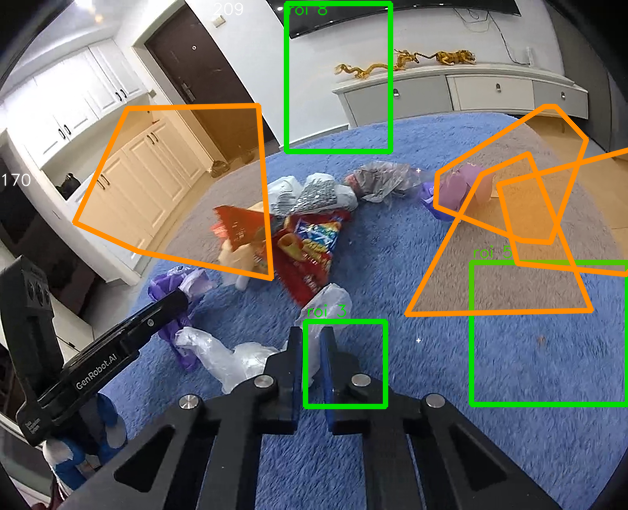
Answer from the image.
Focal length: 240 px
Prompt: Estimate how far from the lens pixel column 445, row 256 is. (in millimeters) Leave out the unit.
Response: 138

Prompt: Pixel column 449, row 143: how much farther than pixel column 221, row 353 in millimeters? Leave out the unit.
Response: 84

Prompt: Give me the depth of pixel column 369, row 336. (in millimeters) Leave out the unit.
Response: 131

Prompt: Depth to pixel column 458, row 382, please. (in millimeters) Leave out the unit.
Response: 92

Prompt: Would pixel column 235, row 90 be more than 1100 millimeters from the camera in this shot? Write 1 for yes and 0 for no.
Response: 1

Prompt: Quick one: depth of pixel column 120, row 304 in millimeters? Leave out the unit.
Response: 1565

